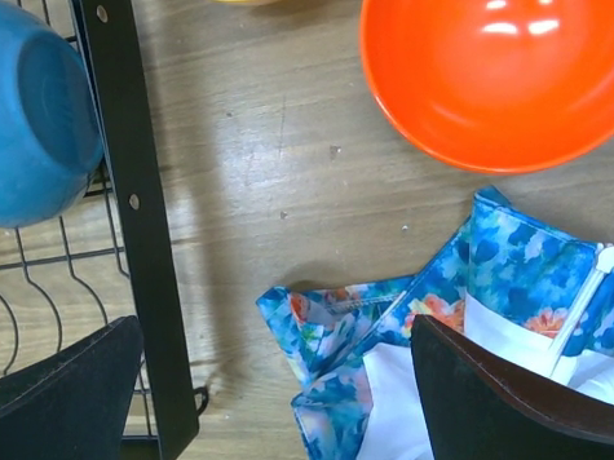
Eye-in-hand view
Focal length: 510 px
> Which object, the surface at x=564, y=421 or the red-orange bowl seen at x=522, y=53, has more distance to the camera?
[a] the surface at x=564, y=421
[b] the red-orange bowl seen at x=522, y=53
b
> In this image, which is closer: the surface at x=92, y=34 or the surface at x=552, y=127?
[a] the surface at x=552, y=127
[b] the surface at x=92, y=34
a
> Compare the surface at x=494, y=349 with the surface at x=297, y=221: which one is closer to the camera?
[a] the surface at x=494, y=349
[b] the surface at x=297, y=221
a
